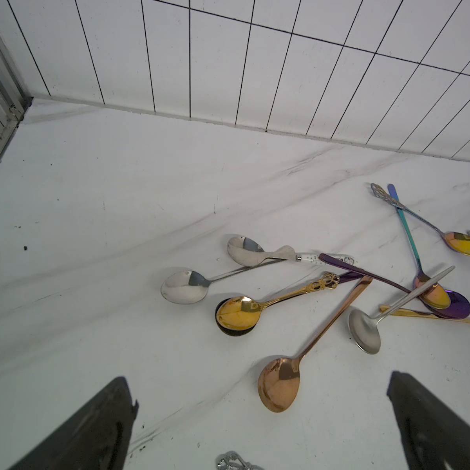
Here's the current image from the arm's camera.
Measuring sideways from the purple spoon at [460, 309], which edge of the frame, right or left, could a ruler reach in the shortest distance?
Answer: Right.
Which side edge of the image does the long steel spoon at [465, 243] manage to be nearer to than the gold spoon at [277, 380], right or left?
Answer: Right.
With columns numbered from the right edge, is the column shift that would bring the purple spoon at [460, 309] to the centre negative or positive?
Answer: Positive.
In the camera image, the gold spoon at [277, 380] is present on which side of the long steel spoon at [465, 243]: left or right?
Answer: Left.
